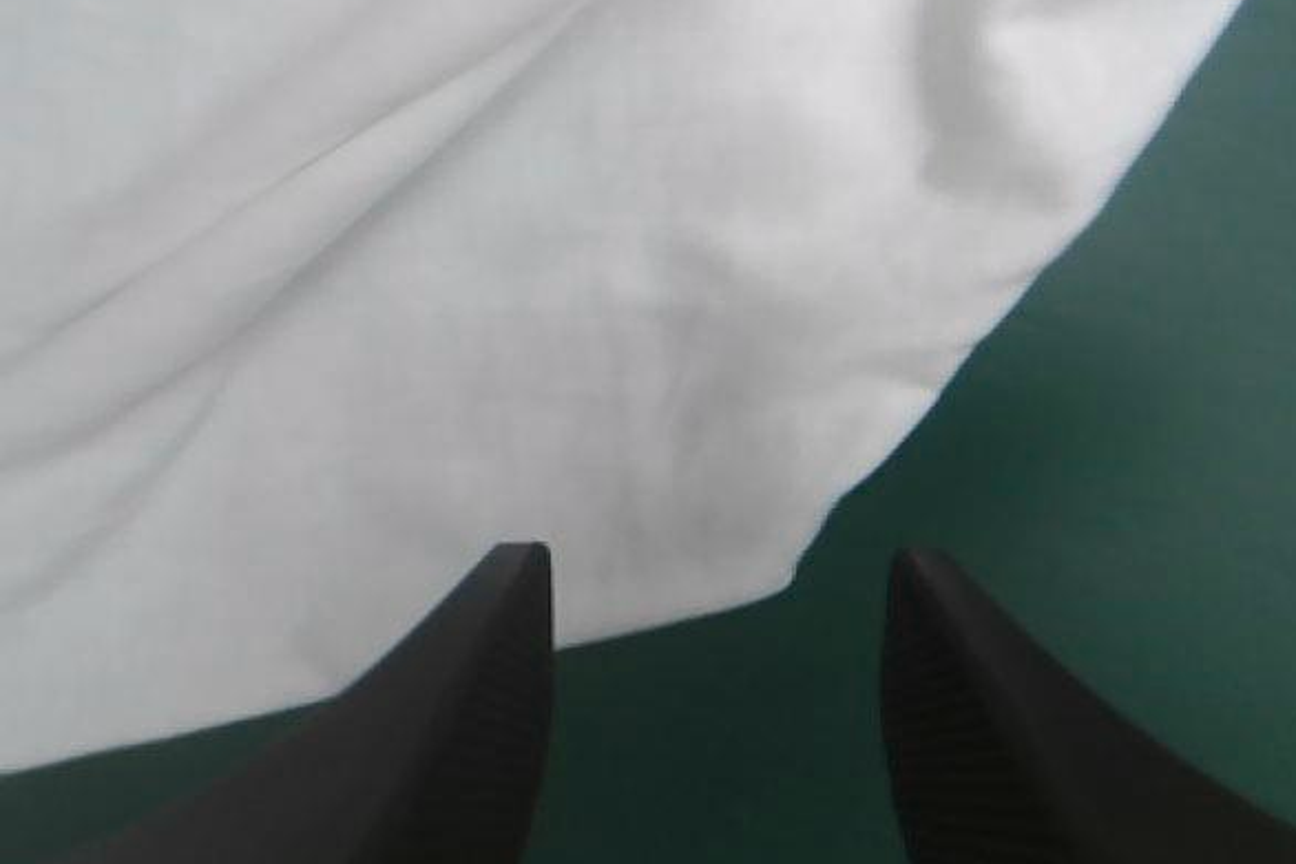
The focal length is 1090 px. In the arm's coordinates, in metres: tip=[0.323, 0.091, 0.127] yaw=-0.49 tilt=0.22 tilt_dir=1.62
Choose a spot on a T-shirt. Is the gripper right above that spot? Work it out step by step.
T-shirt: at (554, 235)
Spot straight below the gripper: (749, 497)
Error right in the image: about -0.030 m
Error up in the image: about 0.039 m
Image right, in the arm's axes = (cos(yaw), sin(yaw)) = (cos(-0.49), sin(-0.49)) = (0.882, -0.471)
Image up, in the arm's axes = (-sin(yaw), cos(yaw)) = (0.471, 0.882)
Move = error right * image right + error up * image up = -0.030 * (0.882, -0.471) + 0.039 * (0.471, 0.882) = (-0.008, 0.049) m
Goal = tip + move = (0.323, 0.091) + (-0.008, 0.049) = (0.315, 0.140) m
Length of the move = sqrt((-0.008)^2 + 0.049^2) = 0.050 m
Lined up (within 0.02 m)? 0.050 >= 0.02, so no
